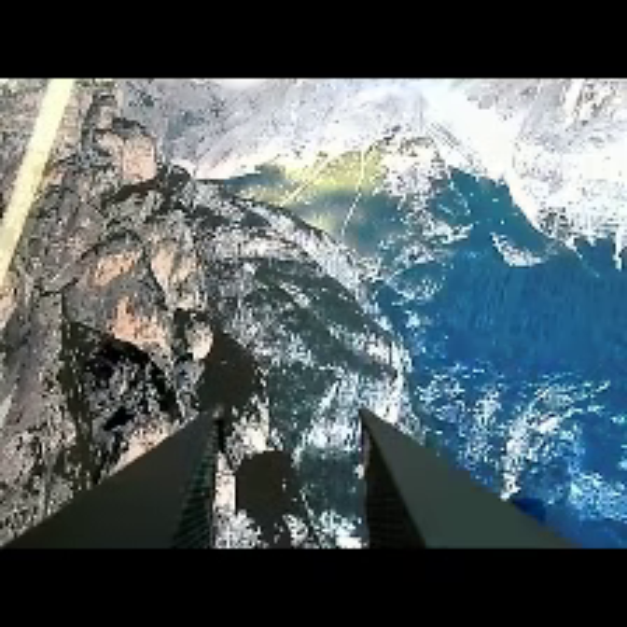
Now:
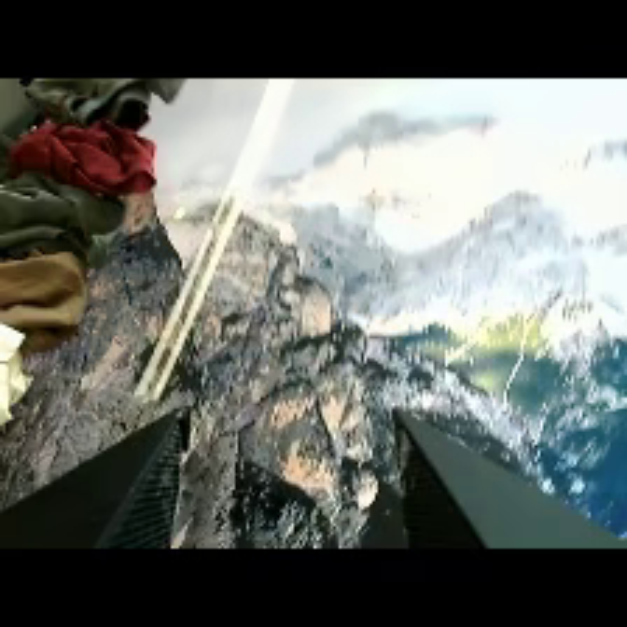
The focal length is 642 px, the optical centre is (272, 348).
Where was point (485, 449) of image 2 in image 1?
[323, 290]
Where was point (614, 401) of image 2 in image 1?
[450, 234]
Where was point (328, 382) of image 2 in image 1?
[155, 232]
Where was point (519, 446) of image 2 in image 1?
[356, 285]
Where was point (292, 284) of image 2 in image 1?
[109, 127]
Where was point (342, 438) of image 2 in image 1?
[174, 290]
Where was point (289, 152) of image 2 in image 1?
out of view
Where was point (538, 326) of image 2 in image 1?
[376, 162]
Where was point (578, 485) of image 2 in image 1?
[414, 320]
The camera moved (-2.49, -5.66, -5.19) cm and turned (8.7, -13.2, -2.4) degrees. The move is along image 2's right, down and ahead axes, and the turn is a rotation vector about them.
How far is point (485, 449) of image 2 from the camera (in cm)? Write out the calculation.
Match in image 1: (323, 290)
Lens distortion: small
Without the rotation = (323, 290) rotated by (-8.7, 13.2, 2.4) degrees = (478, 393)
Shift in y = 393 - 449 = -56 px
Pixels from centre = 393 - 348 = 45 px
Depth = (focal length * move down - pixels from centre * move ahead) / shift = (642 * (-5.66) - 45 * (-5.19)) / (-56) = (-3633.72 - (-233.55)) / (-56) = -3400.17 / (-56) = 60.7 cm
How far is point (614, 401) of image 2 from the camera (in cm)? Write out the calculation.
Match in image 1: (450, 234)
Lens distortion: small
Without the rotation = (450, 234) rotated by (-8.7, 13.2, 2.4) degrees = (622, 338)
Shift in y = 338 - 401 = -63 px
Pixels from centre = 338 - 348 = -10 px
Depth = (focal length * move down - pixels from centre * move ahead) / shift = (642 * (-5.66) - (-10) * (-5.19)) / (-63) = (-3633.72 - 51.9) / (-63) = -3685.62 / (-63) = 58.5 cm
